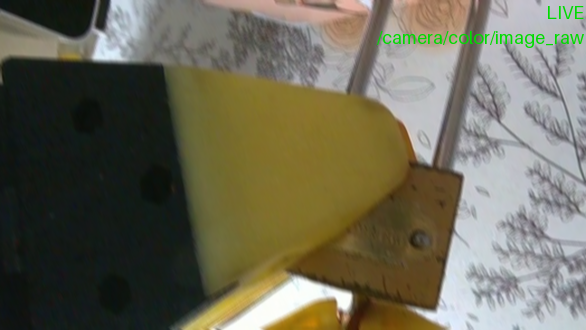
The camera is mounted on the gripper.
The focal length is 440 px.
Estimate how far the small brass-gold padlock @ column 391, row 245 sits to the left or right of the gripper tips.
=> About 0.7cm right.
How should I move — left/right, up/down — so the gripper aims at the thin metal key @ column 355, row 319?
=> About 0.1cm right and 1.1cm up.
